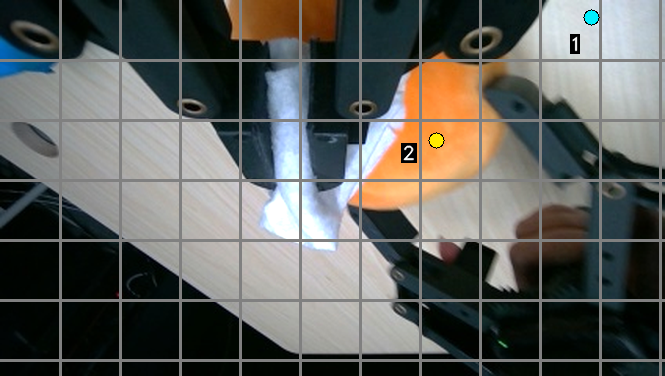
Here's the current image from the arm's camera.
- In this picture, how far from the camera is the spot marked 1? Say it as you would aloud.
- eighteen centimetres
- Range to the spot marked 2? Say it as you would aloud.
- ten centimetres
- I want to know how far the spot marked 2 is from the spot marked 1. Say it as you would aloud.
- fifteen centimetres
